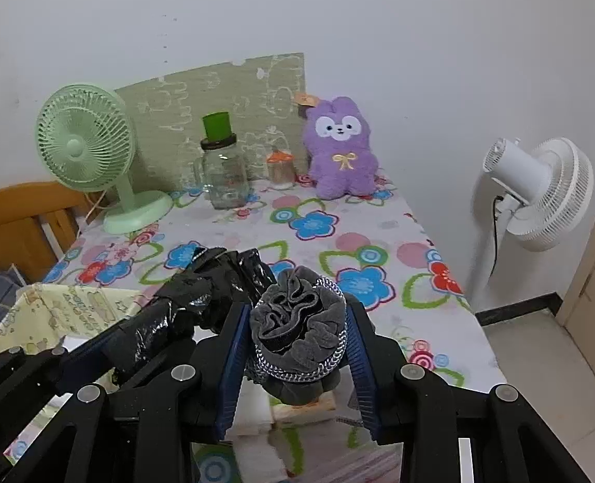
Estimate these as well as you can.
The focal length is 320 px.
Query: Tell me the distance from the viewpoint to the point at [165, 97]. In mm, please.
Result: The z-distance from the camera to the point at [165, 97] is 626 mm.
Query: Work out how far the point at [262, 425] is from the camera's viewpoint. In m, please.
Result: Relative to the camera, the point at [262, 425] sits at a depth of 0.235 m.
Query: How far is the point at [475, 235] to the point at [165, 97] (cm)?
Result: The point at [475, 235] and the point at [165, 97] are 91.9 cm apart.
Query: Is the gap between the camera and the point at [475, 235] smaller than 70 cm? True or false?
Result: False
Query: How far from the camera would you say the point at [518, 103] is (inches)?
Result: From where the picture was taken, the point at [518, 103] is about 25.1 in away.
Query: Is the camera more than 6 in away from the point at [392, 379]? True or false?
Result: False
